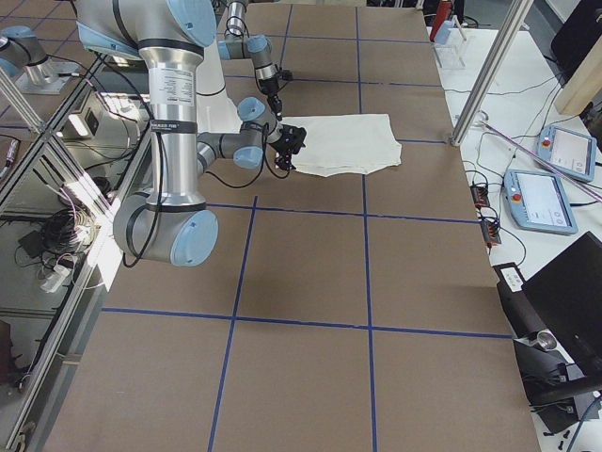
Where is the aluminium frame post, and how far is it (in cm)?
(516, 15), 101.2 cm
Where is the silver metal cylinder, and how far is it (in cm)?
(546, 338), 105.8 cm
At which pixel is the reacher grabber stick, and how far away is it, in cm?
(479, 122), 166.1 cm
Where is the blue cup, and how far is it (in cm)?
(441, 36), 196.2 cm
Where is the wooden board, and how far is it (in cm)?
(583, 84), 159.0 cm
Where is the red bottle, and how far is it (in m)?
(442, 13), 1.977 m
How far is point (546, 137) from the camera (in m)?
1.561
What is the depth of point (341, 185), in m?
1.311
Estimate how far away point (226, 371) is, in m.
0.935
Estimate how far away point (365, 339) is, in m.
0.981
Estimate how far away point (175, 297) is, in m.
1.056
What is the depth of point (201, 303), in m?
1.043
